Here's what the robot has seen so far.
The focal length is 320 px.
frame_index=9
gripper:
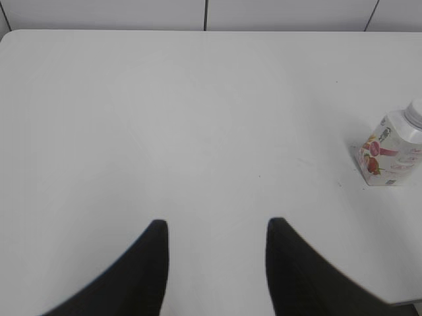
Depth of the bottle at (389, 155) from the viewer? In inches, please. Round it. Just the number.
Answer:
15
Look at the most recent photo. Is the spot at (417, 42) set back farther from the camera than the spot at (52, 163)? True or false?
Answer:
True.
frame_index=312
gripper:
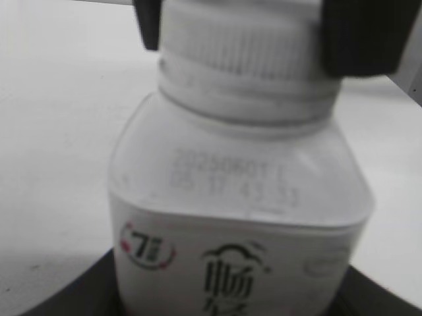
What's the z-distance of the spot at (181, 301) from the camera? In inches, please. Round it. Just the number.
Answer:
3
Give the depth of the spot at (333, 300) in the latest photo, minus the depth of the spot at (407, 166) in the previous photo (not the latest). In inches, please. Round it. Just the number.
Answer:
-12
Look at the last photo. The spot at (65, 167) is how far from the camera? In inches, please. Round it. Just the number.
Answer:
8
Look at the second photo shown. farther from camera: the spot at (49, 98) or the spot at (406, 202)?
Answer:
spot at (49, 98)
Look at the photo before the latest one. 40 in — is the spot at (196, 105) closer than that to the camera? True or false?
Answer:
True.
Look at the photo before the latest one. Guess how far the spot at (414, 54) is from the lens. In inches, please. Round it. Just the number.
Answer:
26
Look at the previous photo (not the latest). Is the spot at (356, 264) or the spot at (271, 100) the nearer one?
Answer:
spot at (356, 264)
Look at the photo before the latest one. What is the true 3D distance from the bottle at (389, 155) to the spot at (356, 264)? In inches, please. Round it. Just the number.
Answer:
5
